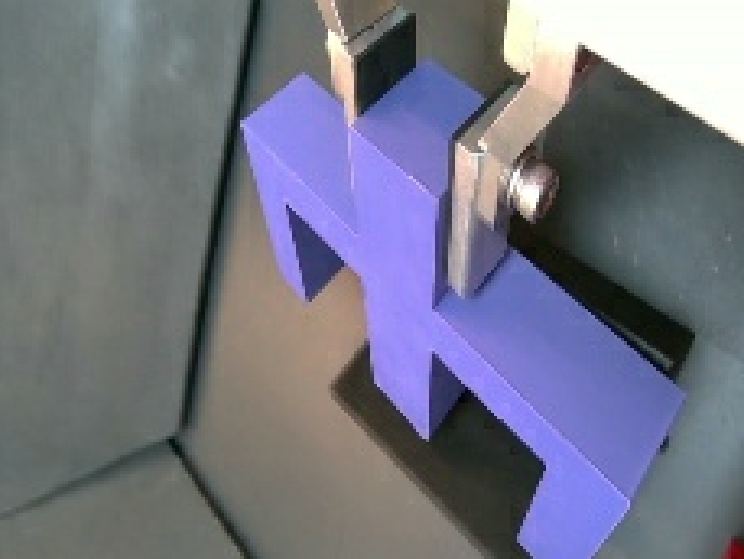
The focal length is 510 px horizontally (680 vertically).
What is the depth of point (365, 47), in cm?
12.6
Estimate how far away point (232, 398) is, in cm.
34.7
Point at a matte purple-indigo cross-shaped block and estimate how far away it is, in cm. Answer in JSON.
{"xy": [368, 196], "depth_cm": 14.3}
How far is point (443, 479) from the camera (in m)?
0.207
